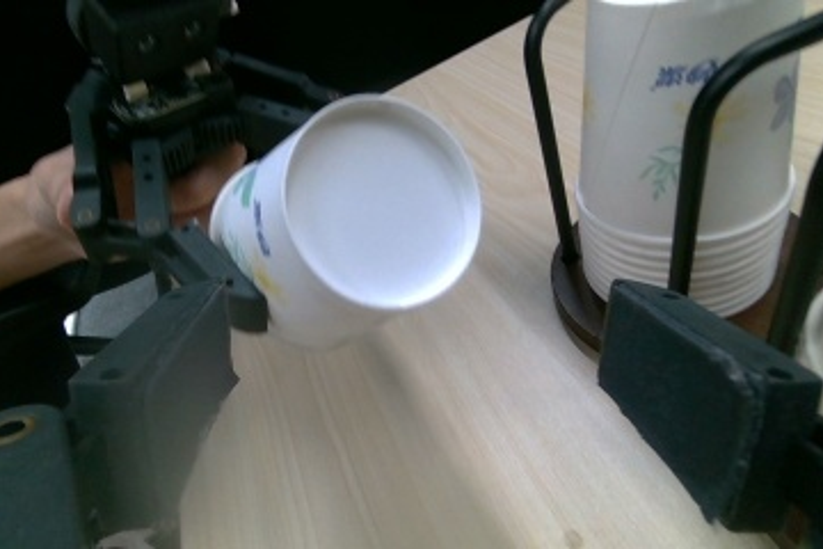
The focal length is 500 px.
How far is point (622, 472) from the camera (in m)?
0.180
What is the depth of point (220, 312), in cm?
9.0
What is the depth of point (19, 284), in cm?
35.5
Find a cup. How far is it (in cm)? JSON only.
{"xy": [344, 223], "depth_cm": 12.5}
